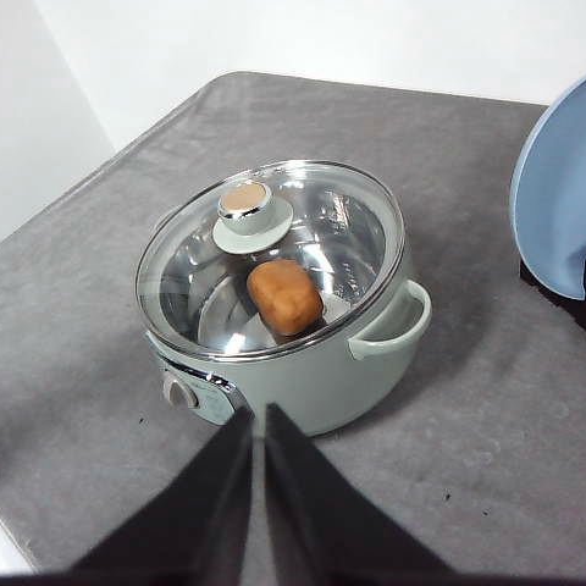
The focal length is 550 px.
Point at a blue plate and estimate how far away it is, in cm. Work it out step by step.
Position in the image: (573, 189)
Endpoints: (573, 86), (573, 298)
Span in the image = 298 - 86 = 212 px
True span ≈ 17.5 cm
Distance from the camera = focal length × true span / span in the image = 550 × 17.5 / 212 = 45.4 cm
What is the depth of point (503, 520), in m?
0.402
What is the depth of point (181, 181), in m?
0.863
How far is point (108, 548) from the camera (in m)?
0.062
